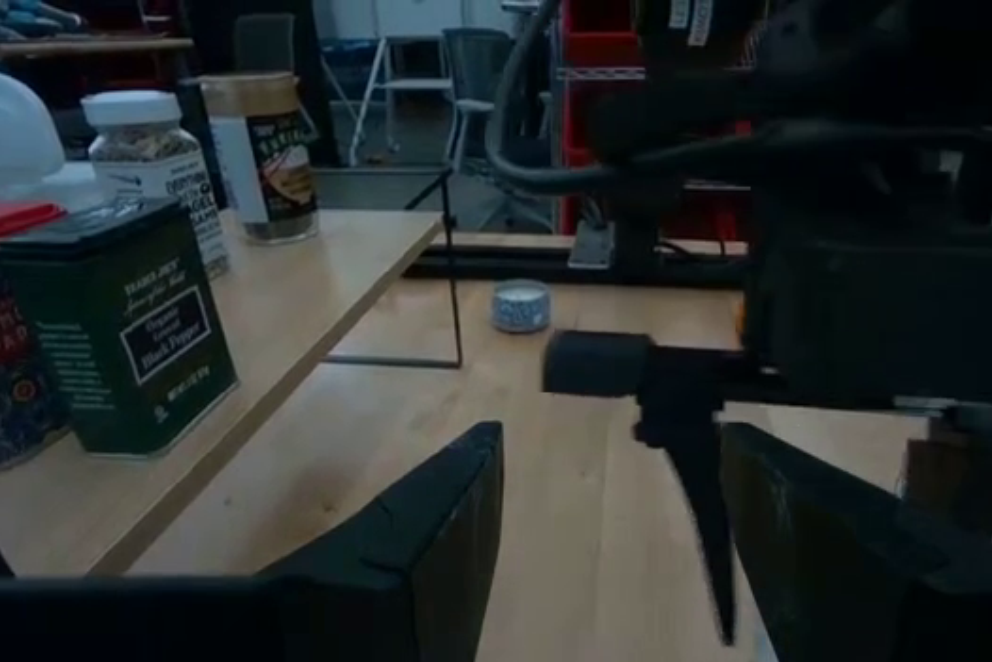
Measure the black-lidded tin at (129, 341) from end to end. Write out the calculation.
Actual span ≈ 8.8 cm
Edge pixels: (83, 212), (168, 446)
Span in the image = sqrt((168 - 83)^2 + (446 - 212)^2) = 249 px
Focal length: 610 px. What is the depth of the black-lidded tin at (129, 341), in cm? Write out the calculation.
Depth = focal length * actual span / span in the image = 610 * 8.8 / 249 = 21.6 cm
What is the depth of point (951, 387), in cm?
13.1
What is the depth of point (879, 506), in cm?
7.3
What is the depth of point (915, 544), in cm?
6.4
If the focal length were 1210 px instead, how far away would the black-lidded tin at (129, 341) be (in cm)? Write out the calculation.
Depth = focal length * actual span / span in the image = 1210 * 8.8 / 249 = 42.8 cm
